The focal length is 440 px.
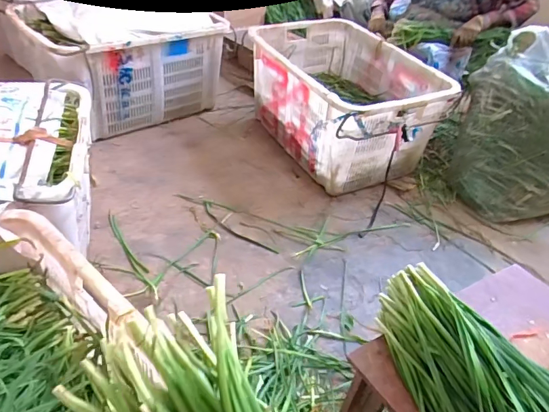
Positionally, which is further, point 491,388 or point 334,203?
point 334,203

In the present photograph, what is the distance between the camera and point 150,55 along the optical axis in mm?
1515

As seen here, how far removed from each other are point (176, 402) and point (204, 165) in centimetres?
126.8

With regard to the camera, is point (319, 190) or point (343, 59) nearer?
point (319, 190)

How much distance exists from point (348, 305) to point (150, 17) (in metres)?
1.22

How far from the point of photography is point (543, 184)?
1365 millimetres

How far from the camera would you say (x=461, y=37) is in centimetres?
162.4

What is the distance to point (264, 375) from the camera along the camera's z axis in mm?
907

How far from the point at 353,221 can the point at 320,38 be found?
842 millimetres

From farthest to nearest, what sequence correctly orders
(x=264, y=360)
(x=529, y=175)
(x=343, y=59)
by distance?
1. (x=343, y=59)
2. (x=529, y=175)
3. (x=264, y=360)

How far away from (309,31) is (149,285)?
3.967 ft

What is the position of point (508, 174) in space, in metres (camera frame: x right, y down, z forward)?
(0.750, -0.101, 1.393)

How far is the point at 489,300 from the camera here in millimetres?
792

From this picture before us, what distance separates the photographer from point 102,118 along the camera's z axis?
1.52 meters

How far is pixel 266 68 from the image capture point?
5.187ft

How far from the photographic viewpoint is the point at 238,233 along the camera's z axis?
1.29 meters

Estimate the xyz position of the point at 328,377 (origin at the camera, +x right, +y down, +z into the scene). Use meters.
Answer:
(0.120, 0.382, 0.968)

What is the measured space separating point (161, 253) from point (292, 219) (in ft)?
1.36

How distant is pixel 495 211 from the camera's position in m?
1.43

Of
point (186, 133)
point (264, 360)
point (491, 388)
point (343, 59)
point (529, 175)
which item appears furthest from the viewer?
point (343, 59)

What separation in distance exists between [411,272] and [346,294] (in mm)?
515

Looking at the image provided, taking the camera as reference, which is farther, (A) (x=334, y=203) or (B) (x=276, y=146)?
(B) (x=276, y=146)

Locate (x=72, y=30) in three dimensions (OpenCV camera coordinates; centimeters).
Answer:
(-64.1, -55.7, 138.3)
